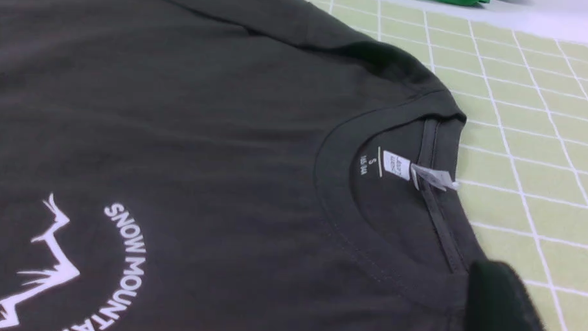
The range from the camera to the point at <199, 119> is 38.8 cm.
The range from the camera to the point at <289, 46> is 48.7 cm.
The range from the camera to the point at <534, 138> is 44.5 cm.
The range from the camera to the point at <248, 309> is 28.3 cm.
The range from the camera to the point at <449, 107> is 44.0 cm.
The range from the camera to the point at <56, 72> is 40.0 cm.
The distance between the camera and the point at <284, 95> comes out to 42.9 cm.
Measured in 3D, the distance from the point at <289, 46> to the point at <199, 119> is 13.3 cm.
